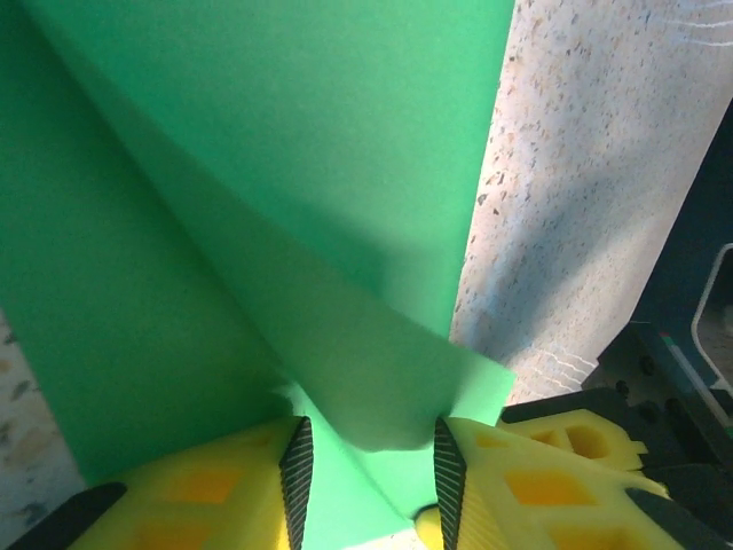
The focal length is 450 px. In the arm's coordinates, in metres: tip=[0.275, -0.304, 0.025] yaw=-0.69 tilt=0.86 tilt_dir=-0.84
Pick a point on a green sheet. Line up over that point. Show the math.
Green sheet: at (306, 143)
Going straight down, the gripper lands at: (352, 423)
Offset right in the picture ≈ 0.000 m
Offset up in the picture ≈ 0.060 m
Picture right, in the arm's axes = (cos(yaw), sin(yaw)) = (cos(-0.69), sin(-0.69)) = (0.771, -0.637)
Picture up, in the arm's axes = (-sin(yaw), cos(yaw)) = (0.637, 0.771)
Move = offset right × picture right + offset up × picture up = 0.000 × (0.771, -0.637) + 0.060 × (0.637, 0.771) = (0.038, 0.046) m
Target = tip + move = (0.275, -0.304) + (0.038, 0.046) = (0.313, -0.258) m
Distance to move = √(0.038² + 0.046²) = 0.060 m
Already lined up (within 0.02 m)? 0.060 ≥ 0.02, so no
